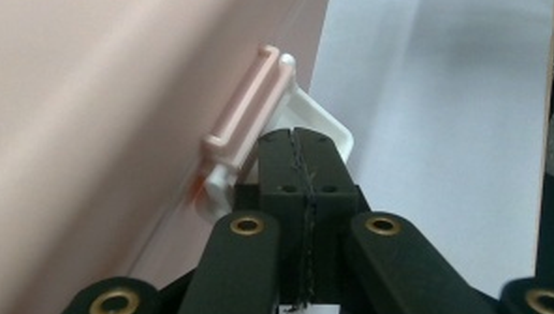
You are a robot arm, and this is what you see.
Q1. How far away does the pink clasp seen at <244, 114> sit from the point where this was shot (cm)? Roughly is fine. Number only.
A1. 9

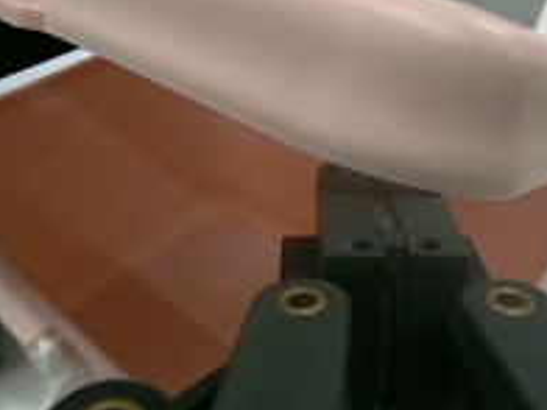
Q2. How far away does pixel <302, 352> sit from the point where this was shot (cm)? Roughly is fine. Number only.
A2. 6

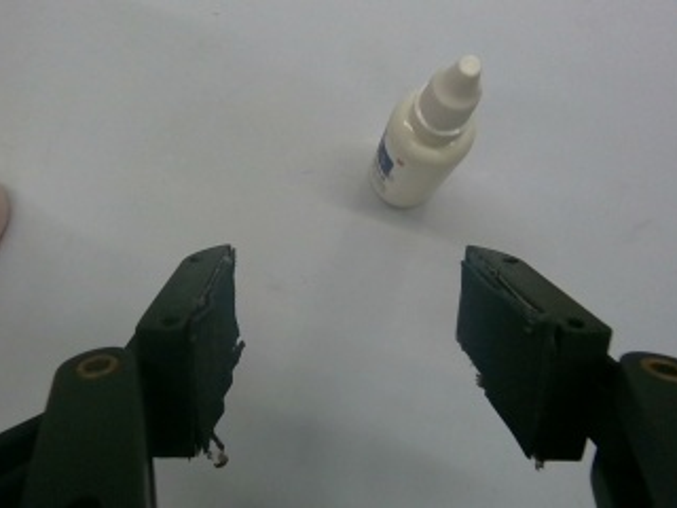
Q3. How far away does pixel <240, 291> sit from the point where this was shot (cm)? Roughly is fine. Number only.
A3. 20

